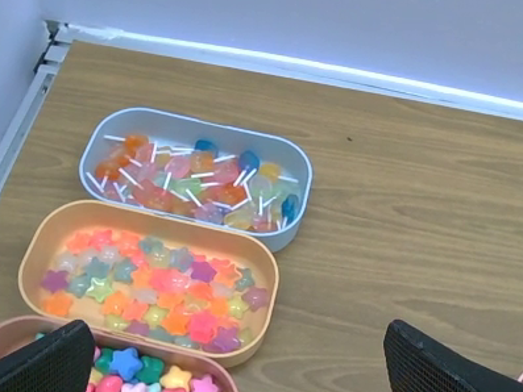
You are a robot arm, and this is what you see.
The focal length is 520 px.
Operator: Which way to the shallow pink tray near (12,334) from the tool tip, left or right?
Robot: left
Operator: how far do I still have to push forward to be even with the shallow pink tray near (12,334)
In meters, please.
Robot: 0.120
